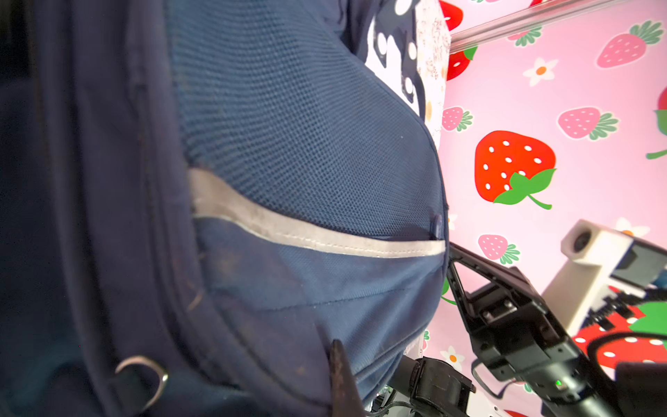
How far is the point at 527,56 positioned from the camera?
597 mm

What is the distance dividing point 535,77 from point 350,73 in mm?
762

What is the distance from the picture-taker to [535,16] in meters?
0.574

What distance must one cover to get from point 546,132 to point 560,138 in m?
0.032

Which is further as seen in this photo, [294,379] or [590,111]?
[590,111]

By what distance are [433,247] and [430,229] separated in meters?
0.015

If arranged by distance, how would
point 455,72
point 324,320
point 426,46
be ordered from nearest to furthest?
point 324,320, point 426,46, point 455,72

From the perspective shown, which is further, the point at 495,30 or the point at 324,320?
the point at 495,30

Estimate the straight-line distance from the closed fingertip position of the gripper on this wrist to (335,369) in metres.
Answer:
0.020

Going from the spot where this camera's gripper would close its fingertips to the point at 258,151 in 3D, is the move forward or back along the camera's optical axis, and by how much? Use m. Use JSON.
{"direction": "back", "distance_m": 0.028}

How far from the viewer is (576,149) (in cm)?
53.5

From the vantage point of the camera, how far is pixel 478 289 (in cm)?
24.3

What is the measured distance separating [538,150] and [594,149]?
9.3 centimetres

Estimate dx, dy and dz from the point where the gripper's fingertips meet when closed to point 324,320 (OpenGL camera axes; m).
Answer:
(0.001, 0.010, -0.007)

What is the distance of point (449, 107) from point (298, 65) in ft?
2.617

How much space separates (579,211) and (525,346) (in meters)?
0.545

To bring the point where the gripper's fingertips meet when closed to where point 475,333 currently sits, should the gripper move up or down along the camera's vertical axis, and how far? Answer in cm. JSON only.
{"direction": "down", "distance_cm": 5.2}

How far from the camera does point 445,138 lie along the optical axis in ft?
2.356

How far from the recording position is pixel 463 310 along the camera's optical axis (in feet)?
0.765

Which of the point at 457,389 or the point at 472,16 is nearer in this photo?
the point at 457,389

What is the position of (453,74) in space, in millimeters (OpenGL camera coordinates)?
(394, 412, -709)

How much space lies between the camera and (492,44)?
25.40 inches

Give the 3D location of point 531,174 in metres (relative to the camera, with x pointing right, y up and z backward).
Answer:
(0.523, 0.104, -0.585)

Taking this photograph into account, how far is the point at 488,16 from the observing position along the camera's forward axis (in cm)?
61.0

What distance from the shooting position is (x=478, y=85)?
0.666 m

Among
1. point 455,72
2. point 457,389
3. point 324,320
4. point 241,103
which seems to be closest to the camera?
point 241,103

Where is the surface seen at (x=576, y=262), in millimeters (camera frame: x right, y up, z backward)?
(215, -35, -198)
